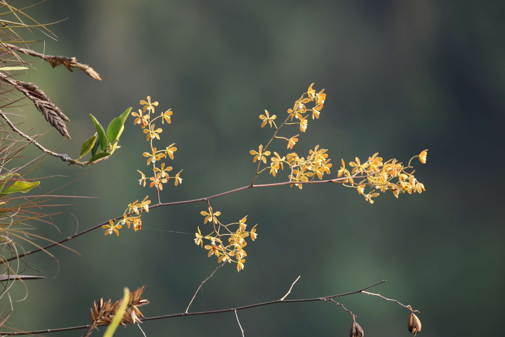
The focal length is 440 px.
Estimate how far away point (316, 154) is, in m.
0.46
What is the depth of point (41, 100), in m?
0.45
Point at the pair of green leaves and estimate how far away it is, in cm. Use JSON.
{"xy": [104, 138], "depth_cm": 43.9}
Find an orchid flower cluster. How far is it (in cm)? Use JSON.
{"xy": [294, 164], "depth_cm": 47.9}
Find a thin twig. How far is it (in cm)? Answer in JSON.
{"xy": [388, 299], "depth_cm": 46.9}
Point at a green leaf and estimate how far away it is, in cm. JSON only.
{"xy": [117, 126], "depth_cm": 43.9}
